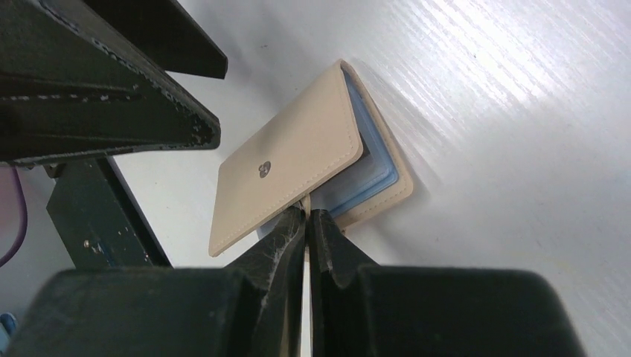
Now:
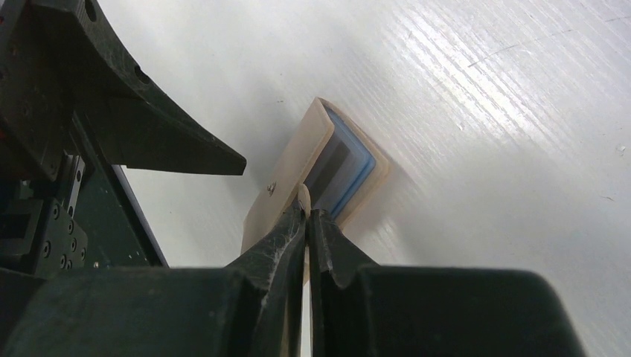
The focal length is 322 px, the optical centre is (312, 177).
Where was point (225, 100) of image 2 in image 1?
hidden
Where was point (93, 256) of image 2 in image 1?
[82, 233]
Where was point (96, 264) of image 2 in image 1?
[86, 242]
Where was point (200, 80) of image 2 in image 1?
hidden
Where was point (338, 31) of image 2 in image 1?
out of view
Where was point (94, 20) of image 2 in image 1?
moved
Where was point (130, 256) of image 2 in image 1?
[119, 233]
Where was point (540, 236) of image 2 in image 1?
[578, 181]
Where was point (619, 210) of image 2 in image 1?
out of view
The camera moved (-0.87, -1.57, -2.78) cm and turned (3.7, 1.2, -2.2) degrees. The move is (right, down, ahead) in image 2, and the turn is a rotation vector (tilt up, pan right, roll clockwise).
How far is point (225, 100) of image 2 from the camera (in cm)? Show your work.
Match in image 1: hidden, so can't triangulate
Depth by eye ≈ 26.0 cm
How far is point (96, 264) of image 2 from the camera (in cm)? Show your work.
Match in image 1: (86, 242)
Lens distortion: small
With the camera's turn undone = (86, 242) rotated by (-3.7, -1.2, 2.2) degrees = (70, 256)
Parallax in x = 70 - 96 = -26 px
Pixels from centre = 70 - 312 = -242 px
Depth = (focal length * move right - pixels from centre * move ahead) / parallax = (322 * (-0.87) - (-242) * (-2.78)) / (-26) = (-280.14 - 672.76) / (-26) = -952.9 / (-26) = 36.6 cm
